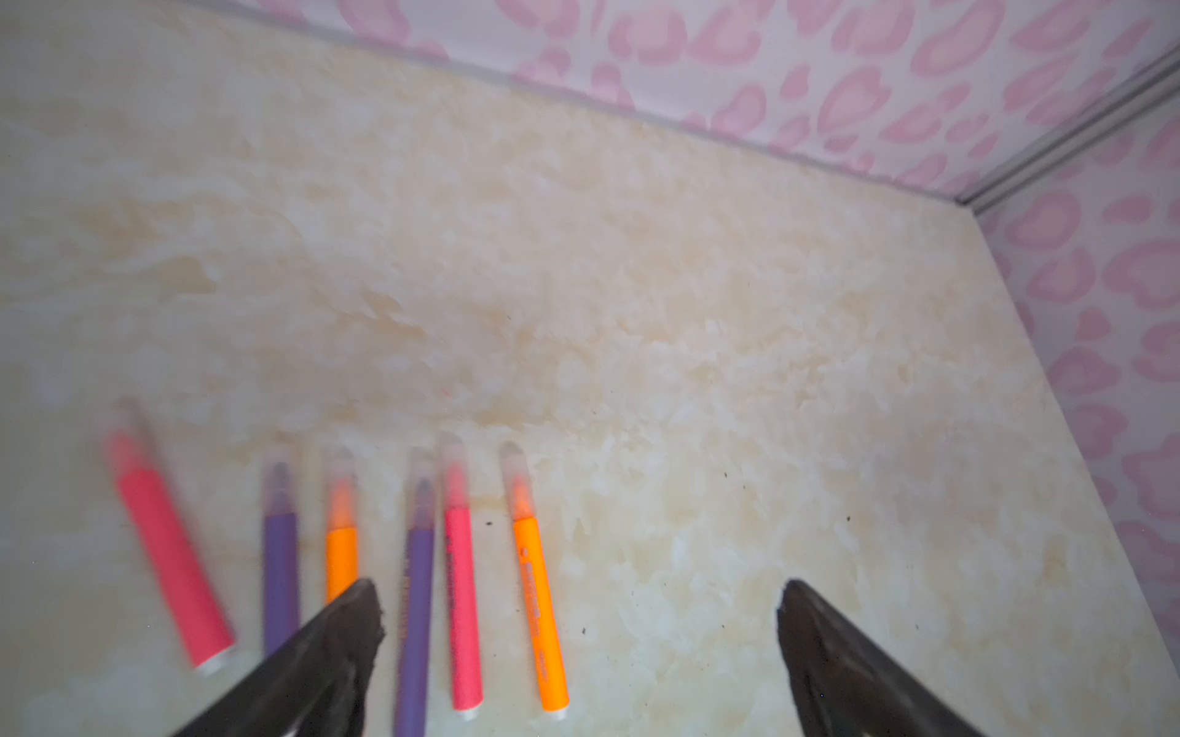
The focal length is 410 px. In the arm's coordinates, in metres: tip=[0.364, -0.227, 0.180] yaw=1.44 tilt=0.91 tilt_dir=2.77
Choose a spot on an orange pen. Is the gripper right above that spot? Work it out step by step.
Orange pen: at (534, 579)
Spot straight below the gripper: (481, 578)
Error right in the image ≈ 0.031 m
Error up in the image ≈ 0.000 m
Image right, in the arm's axes = (cos(yaw), sin(yaw)) = (cos(1.44), sin(1.44)) = (0.130, 0.991)
Image up, in the arm's axes = (-sin(yaw), cos(yaw)) = (-0.991, 0.130)
Move = error right × image right + error up × image up = 0.031 × (0.130, 0.991) + 0.000 × (-0.991, 0.130) = (0.004, 0.031) m
New position = tip + move = (0.364, -0.227) + (0.004, 0.031) = (0.368, -0.196) m
Length of the move = √(0.004² + 0.031²) = 0.031 m
Lined up (within 0.02 m)? 0.031 ≥ 0.02, so no
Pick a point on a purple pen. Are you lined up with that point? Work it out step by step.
Purple pen: at (280, 523)
Spot straight below the gripper: (481, 578)
Error right in the image ≈ -0.105 m
Error up in the image ≈ 0.026 m
Image right, in the arm's axes = (cos(yaw), sin(yaw)) = (cos(1.44), sin(1.44)) = (0.130, 0.991)
Image up, in the arm's axes = (-sin(yaw), cos(yaw)) = (-0.991, 0.130)
Move = error right × image right + error up × image up = -0.105 × (0.130, 0.991) + 0.026 × (-0.991, 0.130) = (-0.039, -0.101) m
New position = tip + move = (0.364, -0.227) + (-0.039, -0.101) = (0.325, -0.328) m
Length of the move = √((-0.039)² + (-0.101)²) = 0.108 m
Lined up (within 0.02 m)? 0.108 ≥ 0.02, so no
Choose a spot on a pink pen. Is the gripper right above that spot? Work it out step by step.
Pink pen: at (452, 454)
Spot straight below the gripper: (481, 578)
Error right in the image ≈ -0.024 m
Error up in the image ≈ 0.067 m
Image right, in the arm's axes = (cos(yaw), sin(yaw)) = (cos(1.44), sin(1.44)) = (0.130, 0.991)
Image up, in the arm's axes = (-sin(yaw), cos(yaw)) = (-0.991, 0.130)
Move = error right × image right + error up × image up = -0.024 × (0.130, 0.991) + 0.067 × (-0.991, 0.130) = (-0.070, -0.015) m
New position = tip + move = (0.364, -0.227) + (-0.070, -0.015) = (0.294, -0.242) m
Length of the move = √((-0.070)² + (-0.015)²) = 0.072 m
Lined up (within 0.02 m)? 0.072 ≥ 0.02, so no
